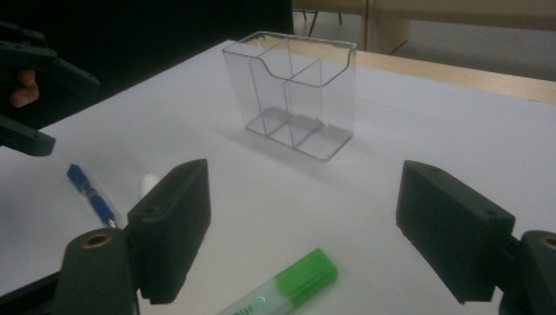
Compute the depth of the spot at [529, 96] in camera coordinates. [centimetres] approximately 35.8 cm
Not the pixel distance, the real one: how far is the spot at [260, 22] from the spot at [112, 225] in centimetres? approximately 126.6 cm
Looking at this photo, is the spot at [112, 225] or the spot at [101, 34] farther from where the picture was taken? the spot at [101, 34]
What is the depth value of the spot at [173, 217] in centimetres? approximately 6.9 cm
What's nearer the camera in this picture, the spot at [379, 196] or the spot at [260, 22]? the spot at [379, 196]
At what distance from the camera does the spot at [160, 235] appear in centimetres? approximately 6.5 cm
